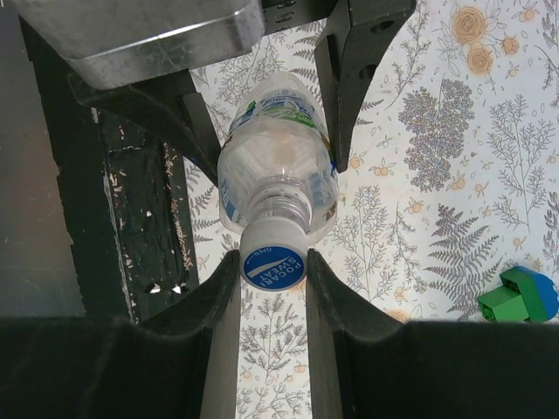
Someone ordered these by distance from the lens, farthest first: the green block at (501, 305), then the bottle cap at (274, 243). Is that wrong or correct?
correct
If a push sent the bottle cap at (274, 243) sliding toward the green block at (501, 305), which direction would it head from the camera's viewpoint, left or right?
right
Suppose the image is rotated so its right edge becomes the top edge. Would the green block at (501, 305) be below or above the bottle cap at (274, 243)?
above
